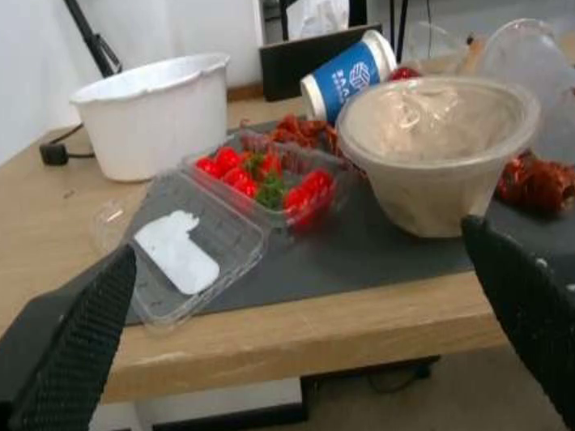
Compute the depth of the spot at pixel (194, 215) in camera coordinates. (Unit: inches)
14.5 inches.
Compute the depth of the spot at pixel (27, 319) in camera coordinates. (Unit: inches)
3.2 inches.
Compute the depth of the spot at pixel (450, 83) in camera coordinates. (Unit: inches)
15.4 inches.
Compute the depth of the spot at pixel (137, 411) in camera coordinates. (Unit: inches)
39.2 inches.
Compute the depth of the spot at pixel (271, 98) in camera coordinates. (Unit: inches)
28.9 inches.
